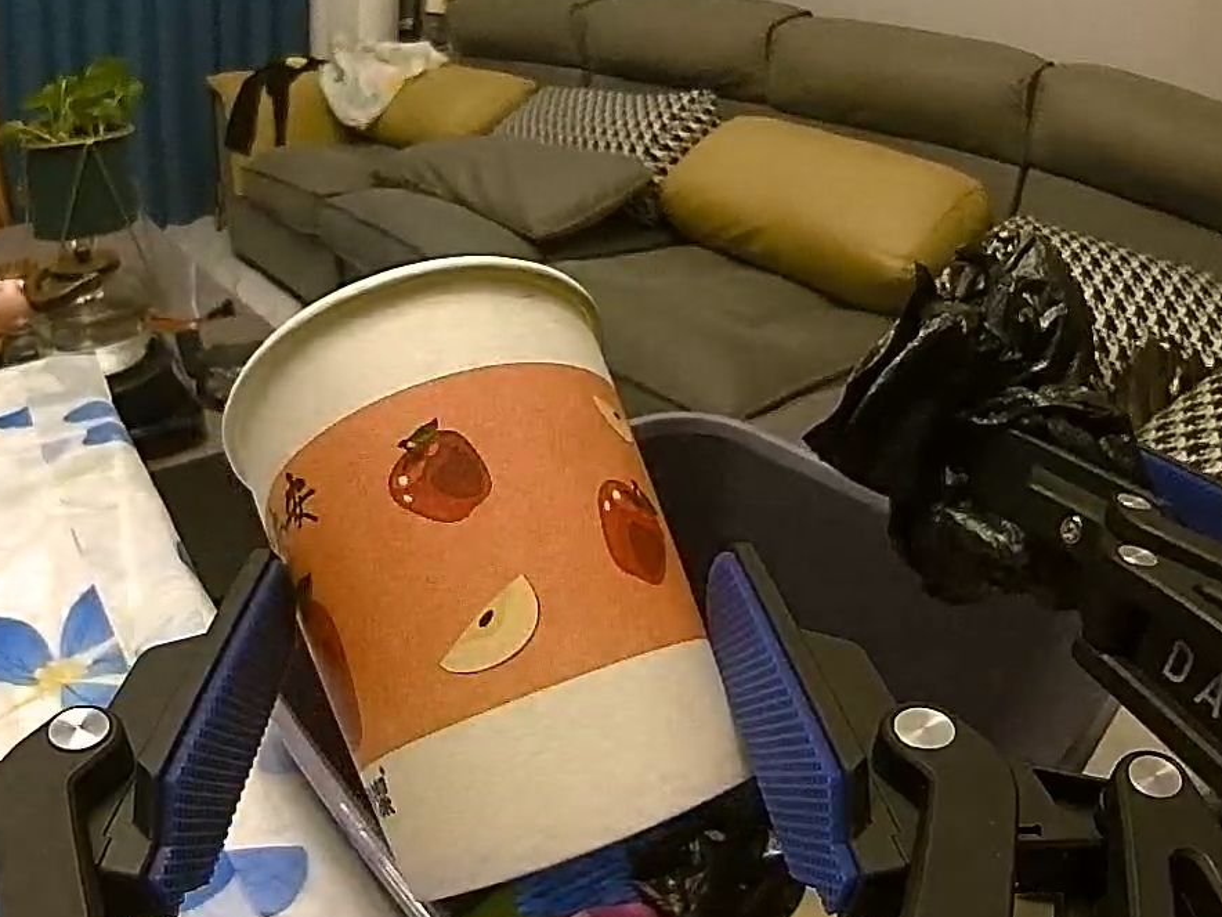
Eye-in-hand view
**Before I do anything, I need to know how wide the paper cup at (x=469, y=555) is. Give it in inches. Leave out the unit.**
2.0

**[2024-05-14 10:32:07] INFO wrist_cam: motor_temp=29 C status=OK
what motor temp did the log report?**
29 C

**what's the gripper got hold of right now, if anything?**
a paper cup

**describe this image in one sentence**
In a living room with a grey sectional sofa, a gripper with blue ridged pads holds a white and orange paper cup near a dark bin, while a second gripper holds a crumpled black plastic bag.

